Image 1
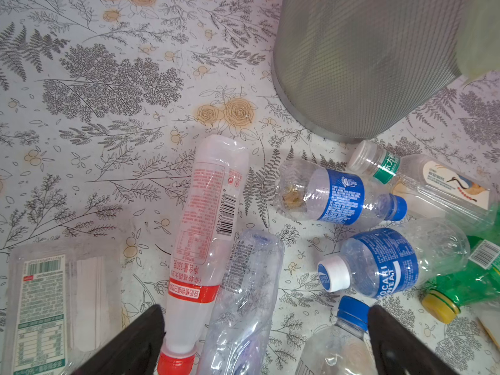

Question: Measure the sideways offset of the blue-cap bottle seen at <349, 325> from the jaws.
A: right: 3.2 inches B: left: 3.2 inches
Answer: A: right: 3.2 inches

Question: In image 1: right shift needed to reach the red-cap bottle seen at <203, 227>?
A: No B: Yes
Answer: A: No

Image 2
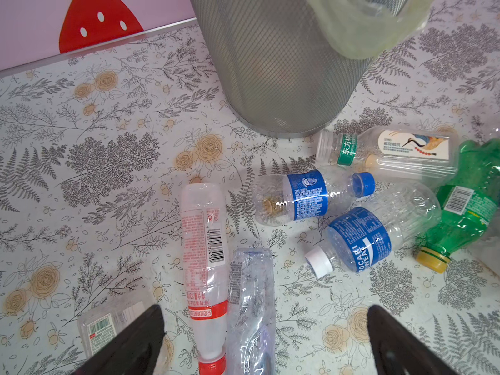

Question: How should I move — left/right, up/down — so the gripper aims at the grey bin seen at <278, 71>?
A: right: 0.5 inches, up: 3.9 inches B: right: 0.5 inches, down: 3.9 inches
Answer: A: right: 0.5 inches, up: 3.9 inches

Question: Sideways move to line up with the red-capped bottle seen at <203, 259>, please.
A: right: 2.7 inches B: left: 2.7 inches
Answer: B: left: 2.7 inches

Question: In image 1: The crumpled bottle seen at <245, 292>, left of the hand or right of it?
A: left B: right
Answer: A: left

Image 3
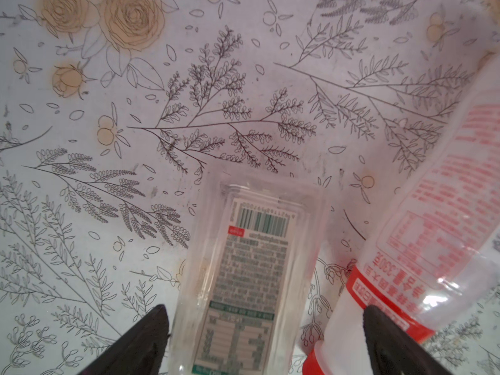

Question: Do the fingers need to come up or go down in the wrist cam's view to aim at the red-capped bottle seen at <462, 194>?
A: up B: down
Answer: A: up

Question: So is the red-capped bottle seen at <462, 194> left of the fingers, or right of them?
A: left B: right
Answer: B: right

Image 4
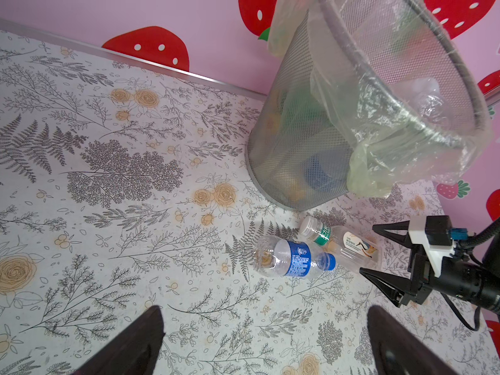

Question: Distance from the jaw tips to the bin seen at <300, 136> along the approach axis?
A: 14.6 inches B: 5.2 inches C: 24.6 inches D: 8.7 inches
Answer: D: 8.7 inches

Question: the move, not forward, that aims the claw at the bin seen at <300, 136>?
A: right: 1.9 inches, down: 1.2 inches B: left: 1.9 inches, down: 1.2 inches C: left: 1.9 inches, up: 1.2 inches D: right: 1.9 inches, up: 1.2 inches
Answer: D: right: 1.9 inches, up: 1.2 inches

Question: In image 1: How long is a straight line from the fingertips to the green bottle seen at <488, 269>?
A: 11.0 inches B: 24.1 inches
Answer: A: 11.0 inches

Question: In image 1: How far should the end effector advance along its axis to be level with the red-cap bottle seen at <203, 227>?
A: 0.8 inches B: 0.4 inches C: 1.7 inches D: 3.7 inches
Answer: D: 3.7 inches

